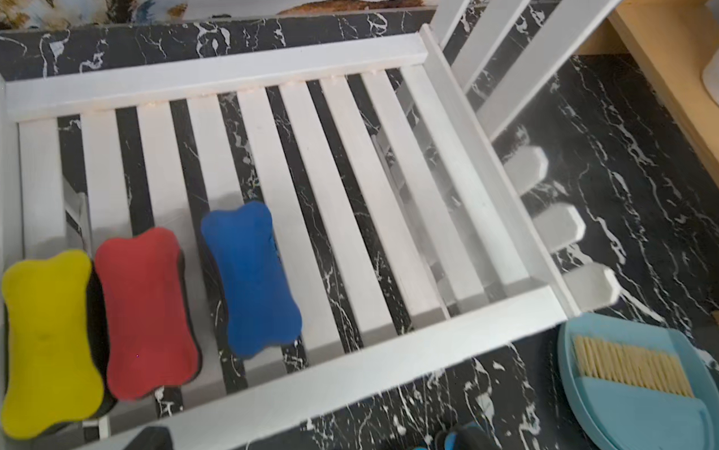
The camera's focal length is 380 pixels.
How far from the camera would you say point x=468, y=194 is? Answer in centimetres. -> 25.4 centimetres
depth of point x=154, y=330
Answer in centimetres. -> 15.7 centimetres
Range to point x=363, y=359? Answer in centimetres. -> 18.7 centimetres
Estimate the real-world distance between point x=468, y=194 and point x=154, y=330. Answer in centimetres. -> 19.6 centimetres
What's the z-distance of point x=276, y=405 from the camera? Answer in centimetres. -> 16.7 centimetres
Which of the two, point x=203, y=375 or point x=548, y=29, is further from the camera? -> Point x=548, y=29
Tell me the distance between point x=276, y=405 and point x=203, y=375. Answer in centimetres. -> 3.8 centimetres
